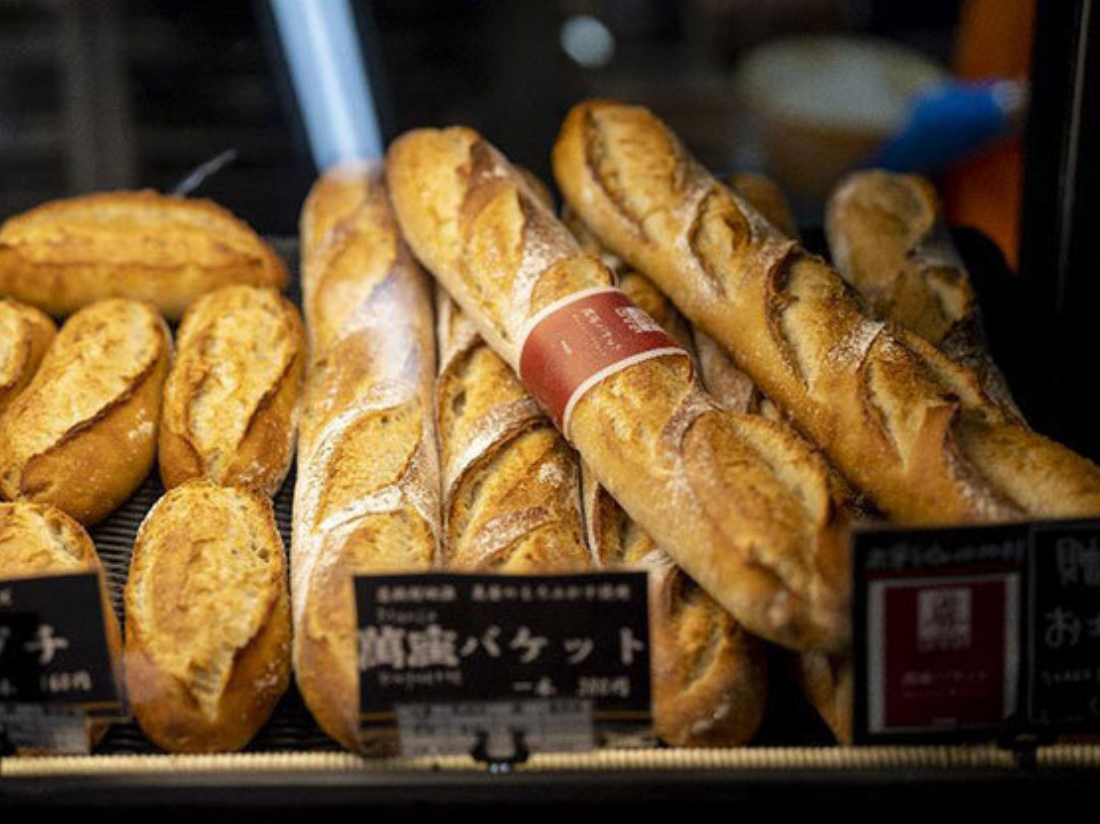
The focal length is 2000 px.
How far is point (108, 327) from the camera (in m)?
1.100
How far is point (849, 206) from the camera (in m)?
1.180
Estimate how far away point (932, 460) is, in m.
0.916
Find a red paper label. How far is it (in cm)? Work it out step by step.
Location: (585, 347)
Endpoints: (524, 381), (647, 313)
Size in the image = sqrt((647 - 524)**2 + (381 - 313)**2) = 141 px
Real size ~ 7.0 cm
Distance = focal length * real size / size in the image = 2000 * 7.0 / 141 = 99.3 cm
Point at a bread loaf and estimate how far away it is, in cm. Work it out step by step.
Location: (359, 432)
Endpoints: (343, 741), (367, 167)
Size in the image = sqrt((367 - 343)**2 + (741 - 167)**2) = 575 px
Real size ~ 29.6 cm
Distance = focal length * real size / size in the image = 2000 * 29.6 / 575 = 103.0 cm
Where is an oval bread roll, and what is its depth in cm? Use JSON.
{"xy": [125, 254], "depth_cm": 114.3}
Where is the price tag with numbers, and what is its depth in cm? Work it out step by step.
Location: (502, 664)
Endpoints: (359, 664), (645, 660)
Size in the image = sqrt((645 - 359)**2 + (664 - 660)**2) = 286 px
Real size ~ 12.0 cm
Distance = focal length * real size / size in the image = 2000 * 12.0 / 286 = 83.9 cm
